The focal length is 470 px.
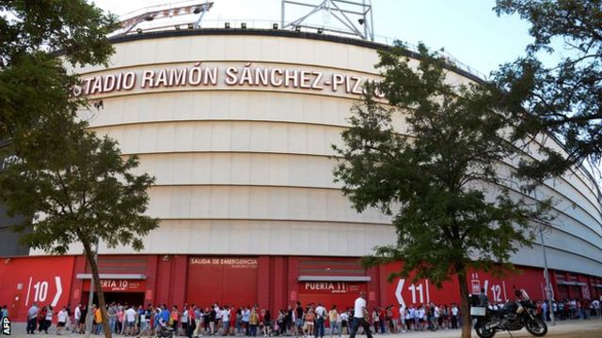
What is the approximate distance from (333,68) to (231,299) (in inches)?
713

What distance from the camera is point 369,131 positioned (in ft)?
58.1

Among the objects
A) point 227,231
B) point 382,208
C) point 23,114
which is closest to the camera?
point 23,114

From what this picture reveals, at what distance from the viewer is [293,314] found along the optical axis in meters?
27.2

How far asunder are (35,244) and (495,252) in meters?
15.4

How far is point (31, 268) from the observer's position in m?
33.2

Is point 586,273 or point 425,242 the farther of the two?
point 586,273

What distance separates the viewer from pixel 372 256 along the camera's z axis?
56.3 ft

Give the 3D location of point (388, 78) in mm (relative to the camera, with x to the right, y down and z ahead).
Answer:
(3308, -3451, 17766)

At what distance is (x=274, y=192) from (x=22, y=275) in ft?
62.7

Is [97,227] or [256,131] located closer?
[97,227]

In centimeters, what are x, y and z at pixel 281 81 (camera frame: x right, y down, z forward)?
(-140, -637, 3384)

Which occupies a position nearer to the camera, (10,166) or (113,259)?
(10,166)

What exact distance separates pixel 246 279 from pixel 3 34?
24195 millimetres

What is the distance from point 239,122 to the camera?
3294 cm

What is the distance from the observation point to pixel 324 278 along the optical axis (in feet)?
102

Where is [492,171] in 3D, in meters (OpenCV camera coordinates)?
(7.19, 0.09, 17.56)

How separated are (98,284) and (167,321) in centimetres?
939

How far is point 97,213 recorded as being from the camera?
55.0 feet

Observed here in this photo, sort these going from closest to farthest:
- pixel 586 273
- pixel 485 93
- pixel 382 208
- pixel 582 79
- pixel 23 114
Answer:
pixel 23 114, pixel 582 79, pixel 485 93, pixel 382 208, pixel 586 273

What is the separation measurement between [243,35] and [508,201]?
24.5 metres

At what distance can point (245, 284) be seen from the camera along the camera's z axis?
30656mm

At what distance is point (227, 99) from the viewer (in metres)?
33.3
